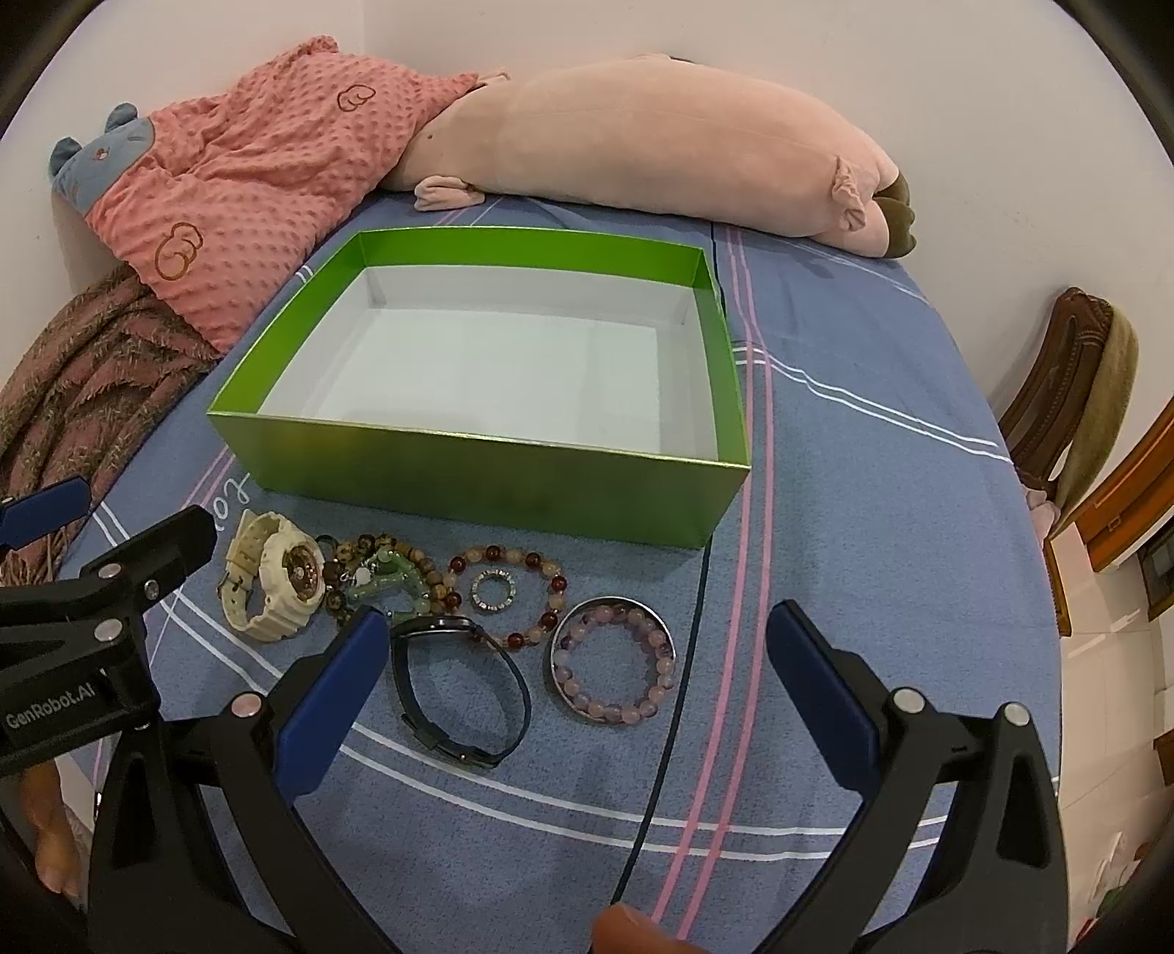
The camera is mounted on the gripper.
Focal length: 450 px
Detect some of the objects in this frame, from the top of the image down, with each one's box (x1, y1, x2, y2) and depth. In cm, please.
1. pink pig plush pillow: [381, 55, 912, 257], 38.7 cm
2. green box: [208, 227, 749, 547], 29.9 cm
3. white wristwatch: [218, 509, 325, 641], 18.3 cm
4. small beaded ring: [316, 534, 462, 626], 20.9 cm
5. small beaded ring: [446, 545, 568, 651], 22.4 cm
6. small beaded ring: [547, 596, 677, 725], 20.4 cm
7. black wristwatch: [391, 616, 532, 768], 16.3 cm

